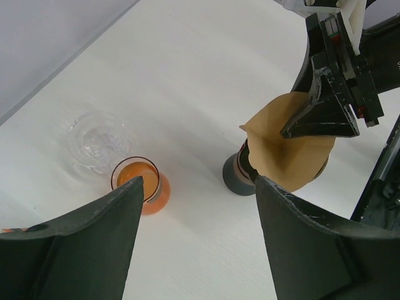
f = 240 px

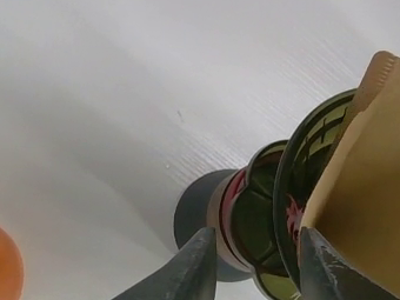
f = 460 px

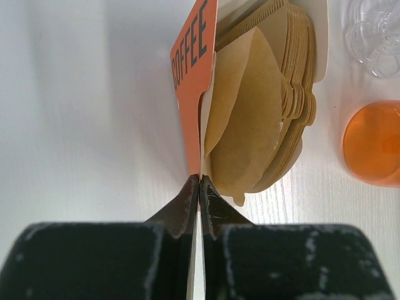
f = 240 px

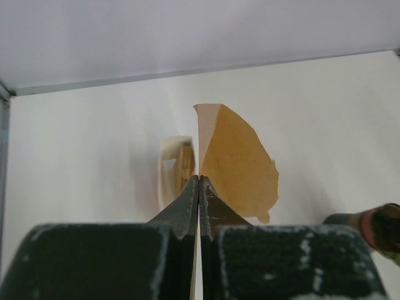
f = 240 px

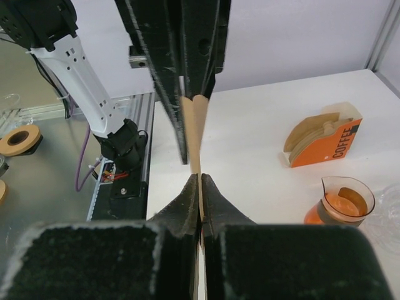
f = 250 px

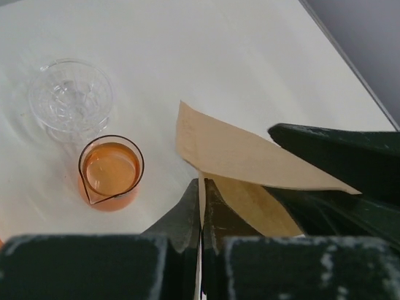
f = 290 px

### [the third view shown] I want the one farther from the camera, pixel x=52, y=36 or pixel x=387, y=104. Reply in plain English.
As for pixel x=52, y=36 and pixel x=387, y=104, the farther away is pixel x=387, y=104.

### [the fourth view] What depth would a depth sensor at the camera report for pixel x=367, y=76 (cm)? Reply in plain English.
In camera coordinates, pixel x=367, y=76 has a depth of 71.7 centimetres.

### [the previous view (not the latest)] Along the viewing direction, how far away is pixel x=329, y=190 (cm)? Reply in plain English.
The camera depth at pixel x=329, y=190 is 39.9 centimetres.

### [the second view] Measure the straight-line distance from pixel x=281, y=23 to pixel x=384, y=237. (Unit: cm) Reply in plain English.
Pixel x=281, y=23 and pixel x=384, y=237 sit about 27.8 centimetres from each other.

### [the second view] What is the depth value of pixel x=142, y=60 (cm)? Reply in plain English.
The estimated depth of pixel x=142, y=60 from the camera is 38.8 centimetres.

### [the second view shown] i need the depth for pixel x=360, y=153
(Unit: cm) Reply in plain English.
Pixel x=360, y=153 lies at roughly 18.4 centimetres from the camera.

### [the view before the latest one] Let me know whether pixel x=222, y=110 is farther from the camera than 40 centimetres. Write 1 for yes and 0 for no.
1

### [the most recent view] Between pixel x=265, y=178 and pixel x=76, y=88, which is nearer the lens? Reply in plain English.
In the depth comparison of pixel x=76, y=88 and pixel x=265, y=178, the closer one is pixel x=265, y=178.

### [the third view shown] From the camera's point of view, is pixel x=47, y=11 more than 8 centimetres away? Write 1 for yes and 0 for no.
1

